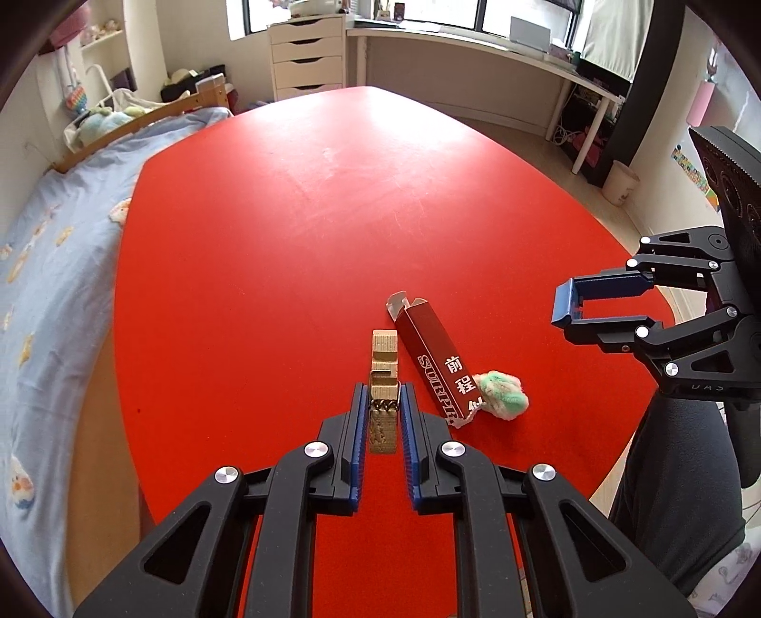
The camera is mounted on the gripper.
Sweeping the tan cardboard strip away from the crumpled green-and-white wad means moving it which way in the image, left or right? left
To move the view from the crumpled green-and-white wad over to the tan cardboard strip, should the frame pan left or right? left
